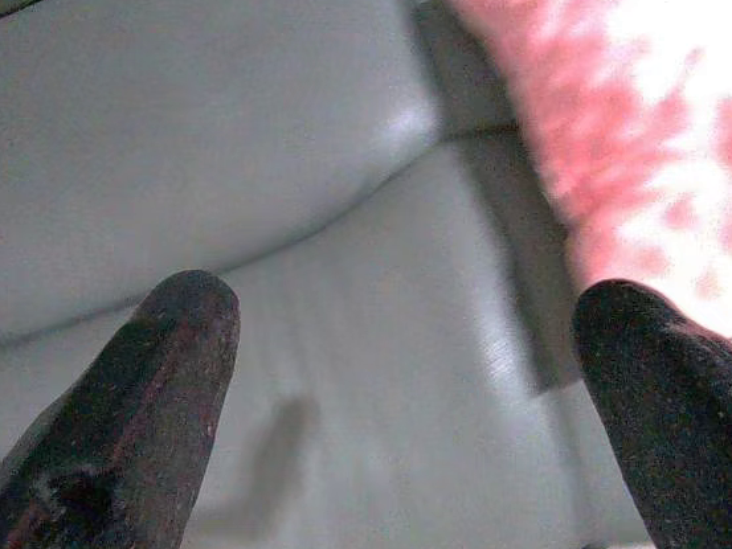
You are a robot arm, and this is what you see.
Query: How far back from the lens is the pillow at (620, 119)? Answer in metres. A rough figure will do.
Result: 0.22
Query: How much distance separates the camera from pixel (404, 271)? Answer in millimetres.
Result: 309
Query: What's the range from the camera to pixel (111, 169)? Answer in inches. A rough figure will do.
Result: 14
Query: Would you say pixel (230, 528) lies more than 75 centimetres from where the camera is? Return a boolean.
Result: false
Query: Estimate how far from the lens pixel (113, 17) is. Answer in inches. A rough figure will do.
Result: 16
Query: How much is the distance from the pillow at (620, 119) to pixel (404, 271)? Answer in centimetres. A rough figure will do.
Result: 14
